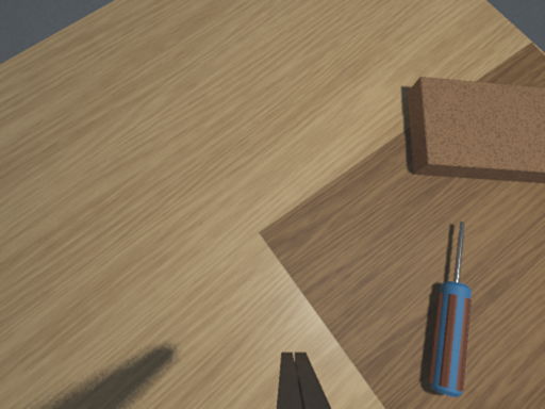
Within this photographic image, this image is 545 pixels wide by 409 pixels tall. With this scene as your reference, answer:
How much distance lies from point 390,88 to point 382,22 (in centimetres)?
7.2

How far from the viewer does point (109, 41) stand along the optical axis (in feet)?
1.029

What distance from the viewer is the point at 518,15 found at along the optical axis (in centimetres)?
152.5

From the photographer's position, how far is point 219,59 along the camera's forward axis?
32.0 centimetres

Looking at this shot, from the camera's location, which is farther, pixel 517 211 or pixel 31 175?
pixel 517 211

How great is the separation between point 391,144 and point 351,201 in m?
0.065

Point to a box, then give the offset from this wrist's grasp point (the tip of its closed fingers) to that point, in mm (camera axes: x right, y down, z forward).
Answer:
(477,130), offset (160, -120, 158)

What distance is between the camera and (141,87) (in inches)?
12.01

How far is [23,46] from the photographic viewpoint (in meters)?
1.264

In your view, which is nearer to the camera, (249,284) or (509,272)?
(249,284)

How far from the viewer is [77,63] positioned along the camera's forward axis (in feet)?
1.001

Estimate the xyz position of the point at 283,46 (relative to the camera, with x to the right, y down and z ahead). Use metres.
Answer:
(0.010, -0.145, 0.330)

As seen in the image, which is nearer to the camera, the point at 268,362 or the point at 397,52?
the point at 268,362

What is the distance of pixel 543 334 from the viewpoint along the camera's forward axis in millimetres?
282

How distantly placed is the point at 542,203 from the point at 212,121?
29.3cm

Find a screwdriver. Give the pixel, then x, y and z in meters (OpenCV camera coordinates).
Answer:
(451, 331), at (0.127, 0.090, 0.255)

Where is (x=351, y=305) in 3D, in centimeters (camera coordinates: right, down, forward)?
(6.0, 7.6, 27.4)

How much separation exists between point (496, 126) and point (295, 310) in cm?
22.4

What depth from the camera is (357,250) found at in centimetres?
28.5
